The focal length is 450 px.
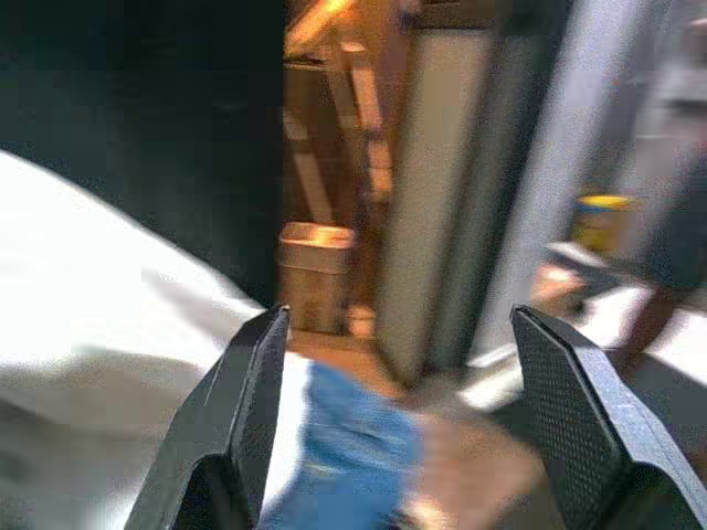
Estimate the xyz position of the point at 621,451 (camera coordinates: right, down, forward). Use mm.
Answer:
(41, 29, 67)

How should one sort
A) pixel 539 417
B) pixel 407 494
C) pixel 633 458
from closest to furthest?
pixel 633 458 < pixel 539 417 < pixel 407 494

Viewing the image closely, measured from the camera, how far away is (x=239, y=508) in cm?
7.3

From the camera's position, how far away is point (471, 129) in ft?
2.879

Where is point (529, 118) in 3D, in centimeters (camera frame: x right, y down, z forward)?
(35.9, -28.8, 90.4)

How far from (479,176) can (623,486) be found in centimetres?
90.7

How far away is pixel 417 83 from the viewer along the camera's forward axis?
3.273ft

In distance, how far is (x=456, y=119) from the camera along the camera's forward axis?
903mm

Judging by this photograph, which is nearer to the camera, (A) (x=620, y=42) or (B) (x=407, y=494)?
(B) (x=407, y=494)

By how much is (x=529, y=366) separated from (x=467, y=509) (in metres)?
0.909

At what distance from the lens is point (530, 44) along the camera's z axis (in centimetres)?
85.7

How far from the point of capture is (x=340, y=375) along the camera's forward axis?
36.0cm

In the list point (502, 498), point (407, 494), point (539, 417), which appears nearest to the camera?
point (539, 417)

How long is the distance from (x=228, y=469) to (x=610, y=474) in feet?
0.193

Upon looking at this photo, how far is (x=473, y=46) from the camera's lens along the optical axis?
2.825ft

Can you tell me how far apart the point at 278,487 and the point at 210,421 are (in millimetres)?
202

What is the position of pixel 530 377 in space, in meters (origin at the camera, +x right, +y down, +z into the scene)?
(0.041, 0.027, 0.102)

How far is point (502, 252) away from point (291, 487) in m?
0.850

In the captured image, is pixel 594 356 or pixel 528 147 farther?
pixel 528 147

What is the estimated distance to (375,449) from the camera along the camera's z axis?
29.9 cm

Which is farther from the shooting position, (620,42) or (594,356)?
(620,42)

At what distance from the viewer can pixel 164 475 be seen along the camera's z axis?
65 millimetres
